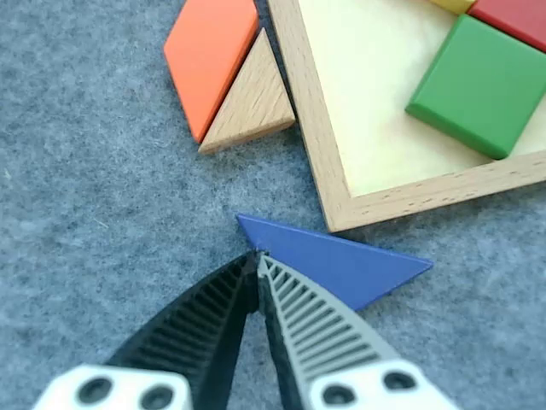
(1) Between point [301, 47] and point [84, 108], what's the distance (meters)?
Solution: 0.080
(2) Find the depth of point [302, 250]. (Unit: meters)
Solution: 0.122
(3) point [188, 361] or point [507, 391] nearer to camera
Solution: point [188, 361]
(4) how far between point [188, 361] and point [264, 197]
(Unit: meters)
Solution: 0.064
(5) What's the z-distance of point [301, 47] from the camera (meters)?
Solution: 0.129
(6) Point [264, 197] is how far from the camera (meters)?
Solution: 0.133
